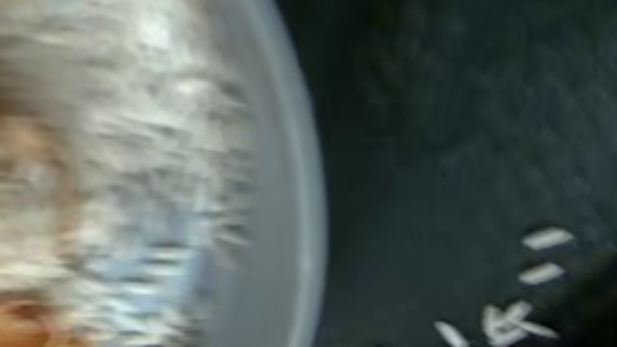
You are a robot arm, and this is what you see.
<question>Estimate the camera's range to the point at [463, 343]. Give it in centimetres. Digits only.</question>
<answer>14.2</answer>
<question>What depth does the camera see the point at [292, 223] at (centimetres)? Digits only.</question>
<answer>11.8</answer>
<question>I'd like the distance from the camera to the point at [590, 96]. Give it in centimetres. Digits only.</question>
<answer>12.0</answer>
